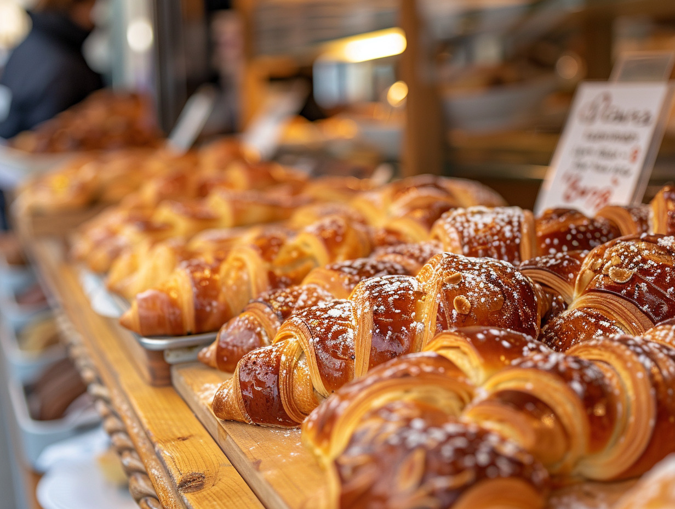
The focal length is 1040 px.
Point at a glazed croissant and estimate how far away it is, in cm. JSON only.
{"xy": [375, 334], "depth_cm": 42.0}
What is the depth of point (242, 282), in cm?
52.4
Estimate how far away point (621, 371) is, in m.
0.38
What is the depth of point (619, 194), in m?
0.55
